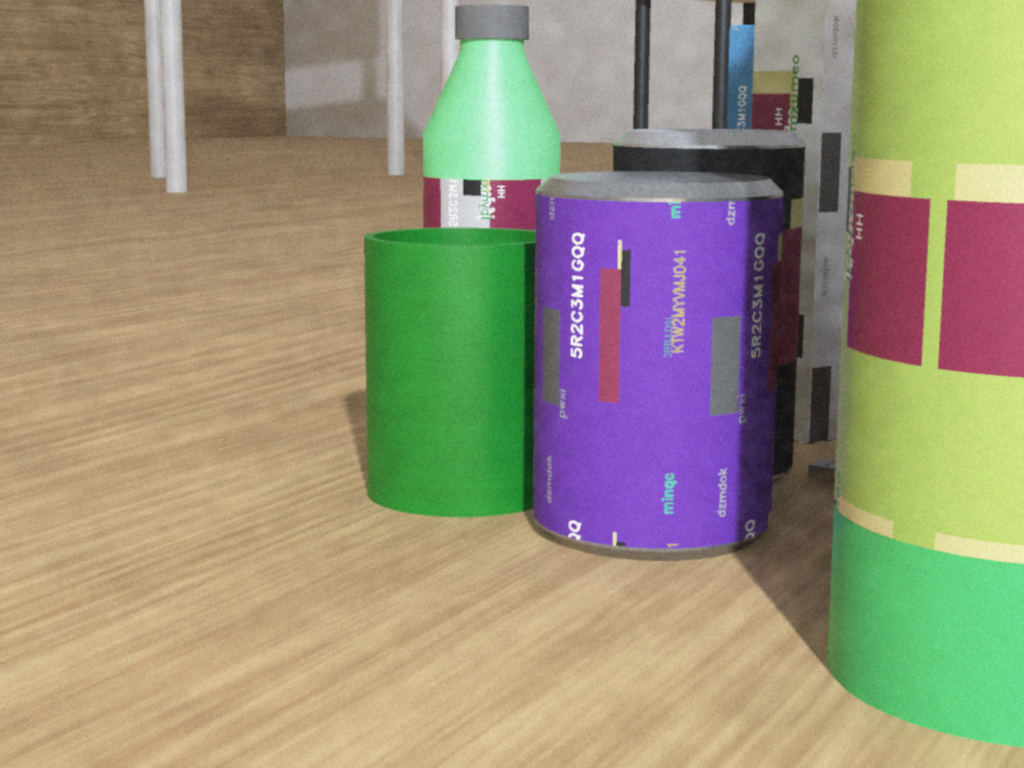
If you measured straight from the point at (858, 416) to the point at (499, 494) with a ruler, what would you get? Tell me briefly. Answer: Straight line: 17.9 cm.
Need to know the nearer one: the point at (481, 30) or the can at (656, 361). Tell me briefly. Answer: the can at (656, 361)
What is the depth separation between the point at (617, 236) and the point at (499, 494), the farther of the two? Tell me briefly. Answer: Approximately 6.6 cm.
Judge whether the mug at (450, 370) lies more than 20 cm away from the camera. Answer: yes
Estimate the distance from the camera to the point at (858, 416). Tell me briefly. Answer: Roughly 34.6 cm.
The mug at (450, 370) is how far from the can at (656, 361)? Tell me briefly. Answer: They're about 8.0 cm apart.
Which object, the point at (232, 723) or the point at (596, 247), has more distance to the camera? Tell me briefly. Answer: The point at (596, 247), I'd say.
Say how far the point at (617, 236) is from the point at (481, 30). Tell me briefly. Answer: Around 21.1 cm, point to point.
